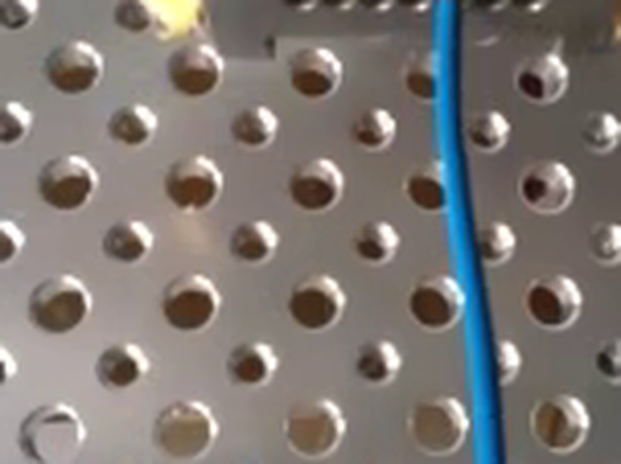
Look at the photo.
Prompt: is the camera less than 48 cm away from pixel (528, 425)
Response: Yes

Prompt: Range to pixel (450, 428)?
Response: That's 20.3 cm.

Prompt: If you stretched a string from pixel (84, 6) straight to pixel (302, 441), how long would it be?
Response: Around 8.2 cm.

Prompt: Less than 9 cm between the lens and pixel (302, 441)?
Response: No

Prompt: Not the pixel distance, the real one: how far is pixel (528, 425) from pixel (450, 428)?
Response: About 1.3 cm, straight-line.

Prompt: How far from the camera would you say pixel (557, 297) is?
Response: Estimated at 21.2 cm.

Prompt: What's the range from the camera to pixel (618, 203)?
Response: Roughly 21.0 cm.

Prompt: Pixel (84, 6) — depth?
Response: The depth is 21.5 cm.

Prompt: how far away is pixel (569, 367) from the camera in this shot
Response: 20.4 cm from the camera.

